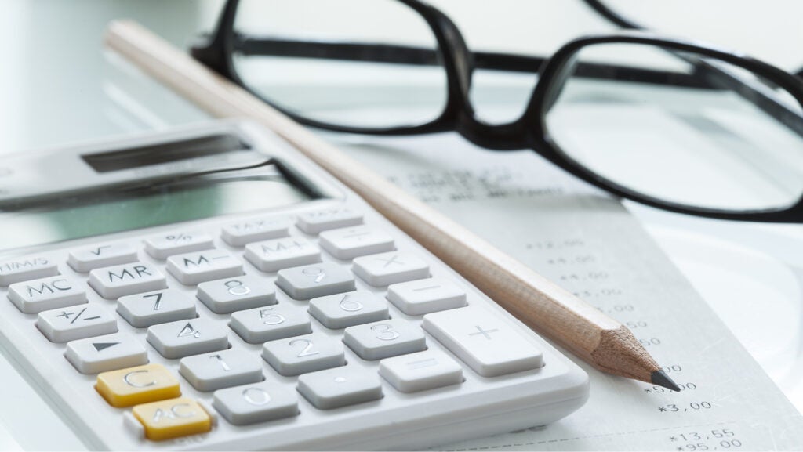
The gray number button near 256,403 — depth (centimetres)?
24.8 centimetres.

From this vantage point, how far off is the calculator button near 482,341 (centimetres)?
26.7 centimetres.

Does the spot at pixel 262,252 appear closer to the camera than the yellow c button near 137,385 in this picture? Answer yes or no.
No.

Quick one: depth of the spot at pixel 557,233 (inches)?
13.6 inches.

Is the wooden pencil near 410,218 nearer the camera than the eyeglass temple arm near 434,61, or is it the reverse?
The wooden pencil.

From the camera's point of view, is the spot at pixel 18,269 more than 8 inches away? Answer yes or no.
Yes.

